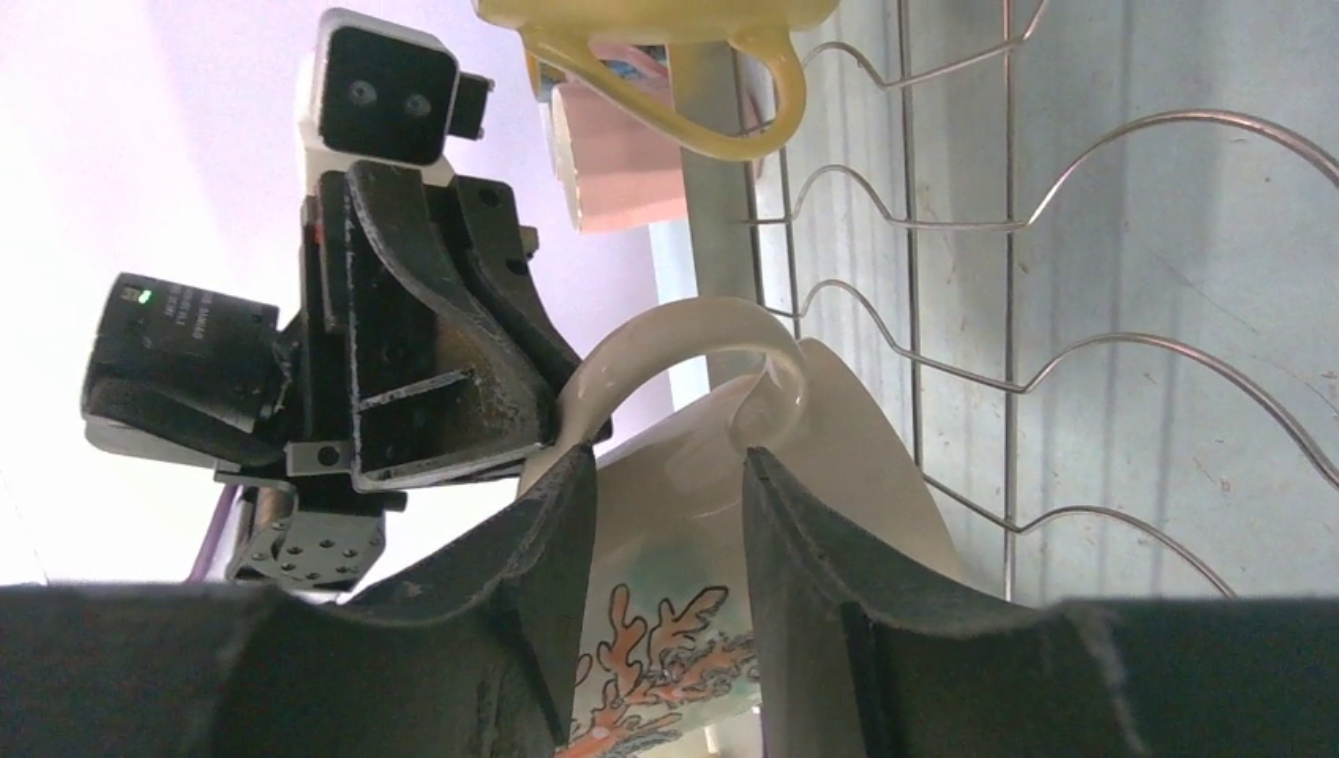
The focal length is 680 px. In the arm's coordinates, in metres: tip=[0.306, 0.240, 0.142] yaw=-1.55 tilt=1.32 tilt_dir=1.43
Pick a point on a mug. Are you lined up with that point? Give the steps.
Mug: at (667, 664)
Spot straight below the gripper: (1163, 359)
Error right in the image ~ 0.024 m, after correcting for the viewing angle (in raw pixels, the point is left of the landing spot)
Error up in the image ~ -0.047 m
Image right, in the arm's axes = (cos(yaw), sin(yaw)) = (cos(-1.55), sin(-1.55)) = (0.021, -1.000)
Image up, in the arm's axes = (-sin(yaw), cos(yaw)) = (1.000, 0.021)
Move = error right * image right + error up * image up = 0.024 * (0.021, -1.000) + (-0.047) * (1.000, 0.021) = (-0.046, -0.025) m
Target = tip + move = (0.306, 0.240) + (-0.046, -0.025) = (0.260, 0.215) m
Distance to move = sqrt((-0.046)**2 + (-0.025)**2) = 0.052 m
Lined up (within 0.02 m)? 0.052 >= 0.02, so no
